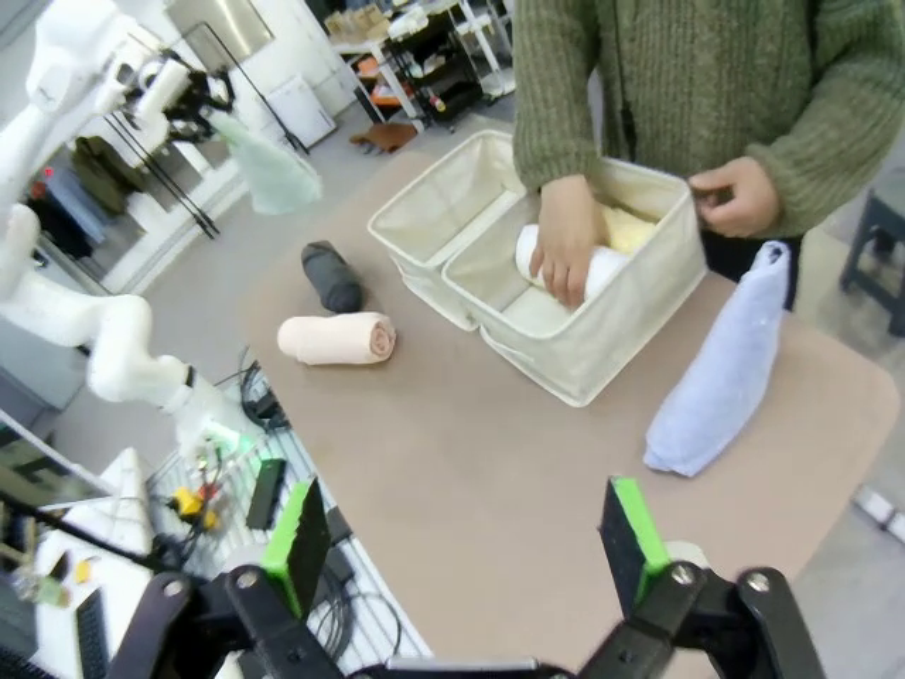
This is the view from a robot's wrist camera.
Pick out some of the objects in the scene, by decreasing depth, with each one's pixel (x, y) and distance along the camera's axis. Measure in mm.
1. brown cardboard box: [335, 24]; 2823 mm
2. brown cardboard box: [381, 30]; 2714 mm
3. beige fabric storage box: [470, 188]; 887 mm
4. dark gray rolled cloth: [338, 287]; 880 mm
5. black keyboard: [91, 623]; 848 mm
6. pink rolled towel: [358, 338]; 769 mm
7. yellow rolled towel: [628, 232]; 653 mm
8. beige fabric storage box: [573, 355]; 548 mm
9. light blue rolled towel: [727, 381]; 456 mm

